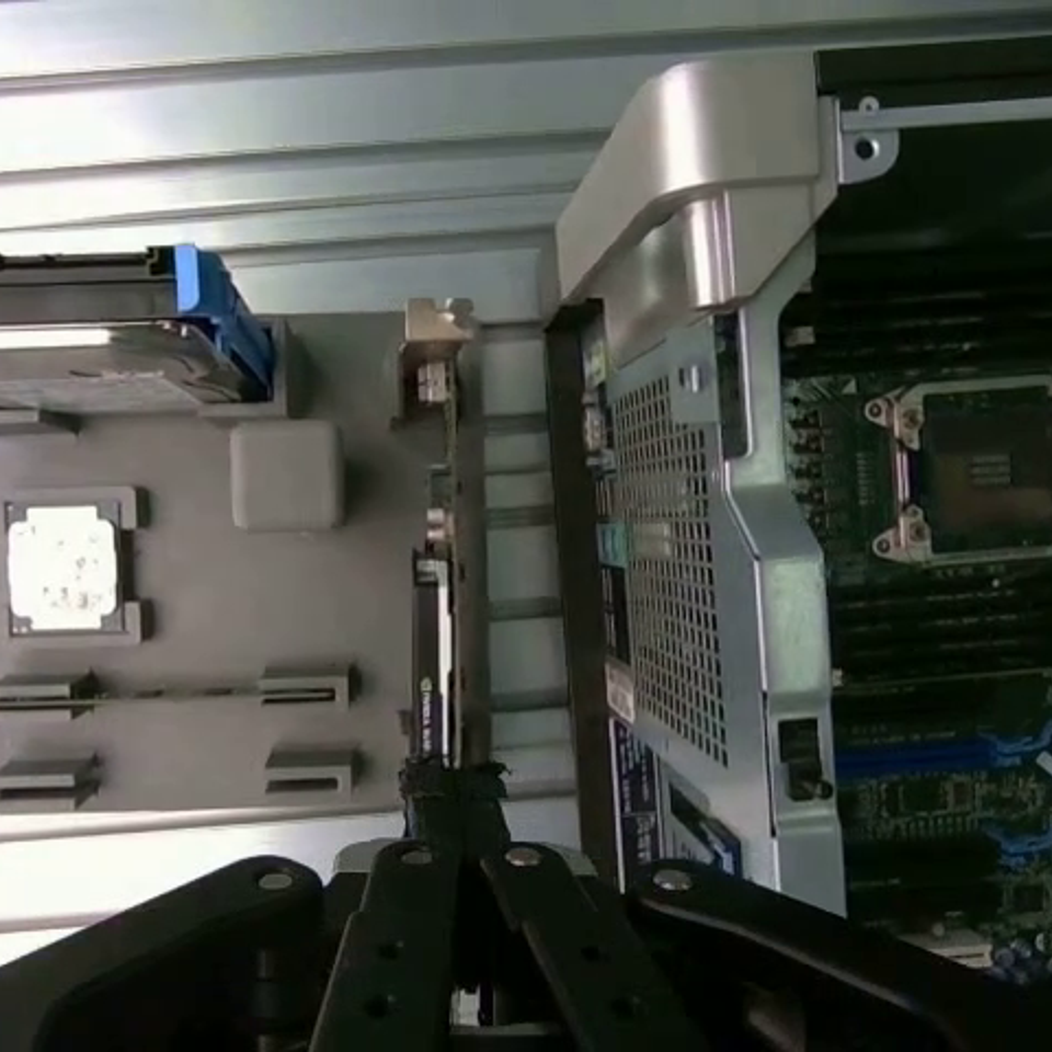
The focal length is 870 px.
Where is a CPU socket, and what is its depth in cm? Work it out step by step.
Pixel: (991, 454)
Edge pixels: (979, 379), (992, 560)
Apparent span = √((992 - 979)² + (560 - 379)²) = 181 px
Real span ≈ 7.5 cm
Distance from the camera = focal length · real span / apparent span = 870 · 7.5 / 181 = 36.0 cm
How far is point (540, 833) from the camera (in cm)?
37.3
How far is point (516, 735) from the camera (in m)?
0.374
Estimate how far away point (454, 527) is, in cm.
28.8
